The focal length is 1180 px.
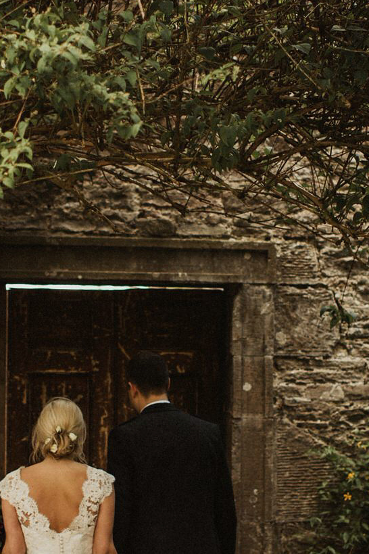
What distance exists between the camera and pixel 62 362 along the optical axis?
603 centimetres

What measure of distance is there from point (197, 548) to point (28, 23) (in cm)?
236

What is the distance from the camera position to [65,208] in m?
5.81

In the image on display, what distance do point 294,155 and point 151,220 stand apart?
848 mm

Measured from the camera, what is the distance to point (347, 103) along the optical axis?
4.42 metres

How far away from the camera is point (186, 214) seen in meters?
5.52

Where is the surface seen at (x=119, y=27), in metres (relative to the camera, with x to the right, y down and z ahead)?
(-0.22, -0.84, 4.05)

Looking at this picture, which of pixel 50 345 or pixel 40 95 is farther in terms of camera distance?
pixel 50 345

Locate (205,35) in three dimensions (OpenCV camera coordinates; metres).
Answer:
(0.08, -0.88, 4.36)

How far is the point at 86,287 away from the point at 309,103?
202 centimetres

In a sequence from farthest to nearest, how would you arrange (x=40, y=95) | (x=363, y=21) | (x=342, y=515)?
(x=342, y=515), (x=363, y=21), (x=40, y=95)

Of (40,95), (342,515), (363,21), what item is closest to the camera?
(40,95)

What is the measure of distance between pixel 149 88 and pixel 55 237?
4.55 feet

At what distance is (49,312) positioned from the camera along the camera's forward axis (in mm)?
6038

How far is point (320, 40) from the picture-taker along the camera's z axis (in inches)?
166

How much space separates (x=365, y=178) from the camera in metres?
4.69

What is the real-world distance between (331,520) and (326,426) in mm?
476

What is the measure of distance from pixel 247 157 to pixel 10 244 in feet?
5.25

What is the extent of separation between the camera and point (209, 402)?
615 centimetres

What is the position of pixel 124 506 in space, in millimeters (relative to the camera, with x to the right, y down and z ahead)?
(-249, 955, 4893)

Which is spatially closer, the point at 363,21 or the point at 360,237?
the point at 363,21

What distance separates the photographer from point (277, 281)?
600 centimetres

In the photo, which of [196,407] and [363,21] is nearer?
[363,21]
